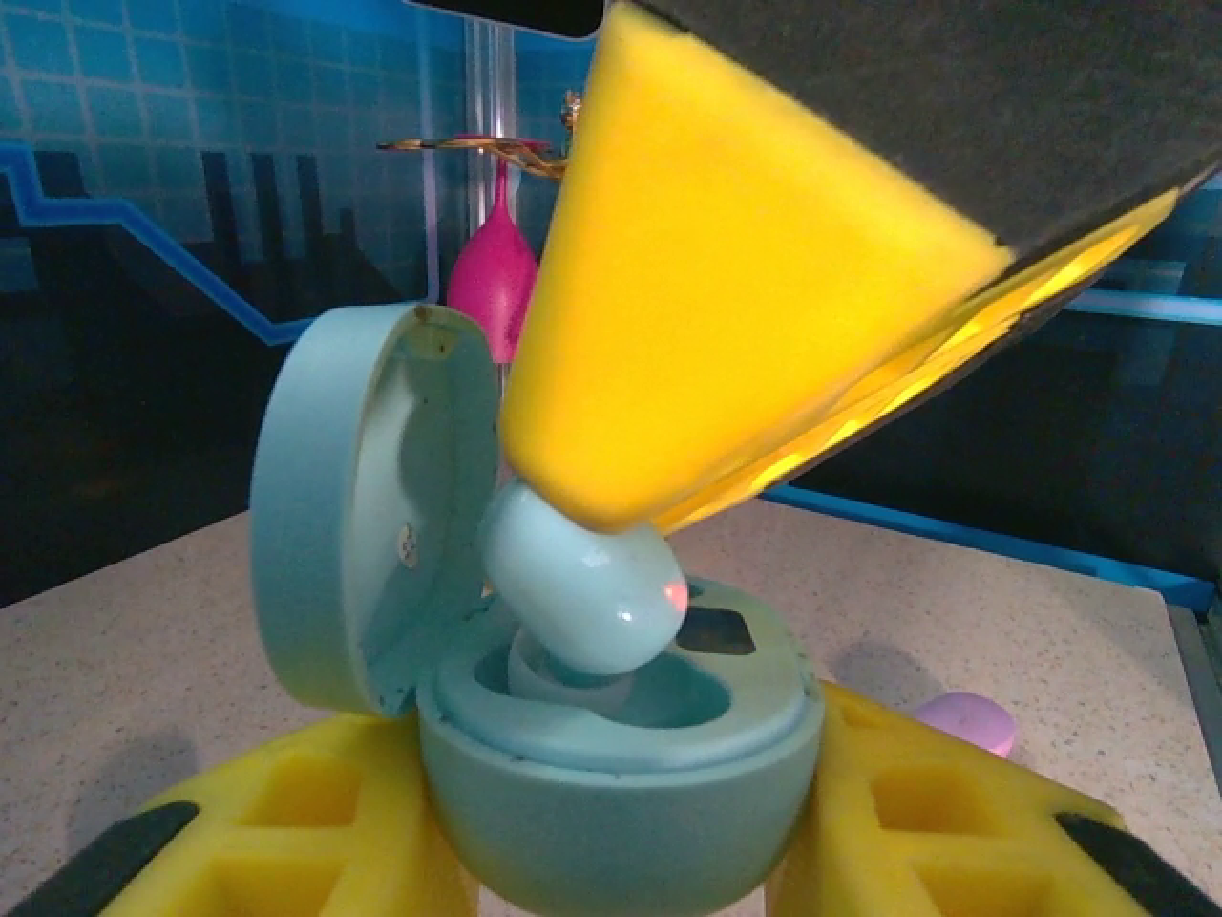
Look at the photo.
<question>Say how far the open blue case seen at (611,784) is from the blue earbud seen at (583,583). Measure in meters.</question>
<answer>~0.016 meters.</answer>
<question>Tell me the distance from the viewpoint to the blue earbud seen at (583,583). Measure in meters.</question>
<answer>~0.064 meters.</answer>
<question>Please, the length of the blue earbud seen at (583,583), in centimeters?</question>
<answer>~1.9 centimeters.</answer>
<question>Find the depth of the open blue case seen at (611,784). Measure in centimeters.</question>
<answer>~6.0 centimeters.</answer>
